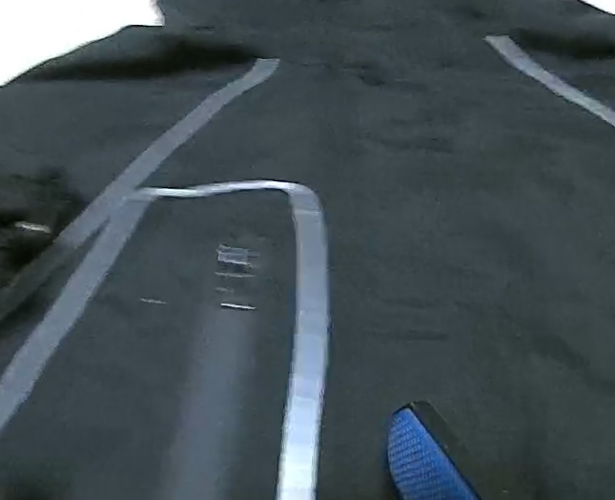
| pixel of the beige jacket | beige jacket not found |
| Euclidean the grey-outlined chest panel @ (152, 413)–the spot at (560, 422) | 11.7cm |
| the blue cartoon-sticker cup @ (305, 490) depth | can't see any blue cartoon-sticker cup |
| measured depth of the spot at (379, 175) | 21.8cm |
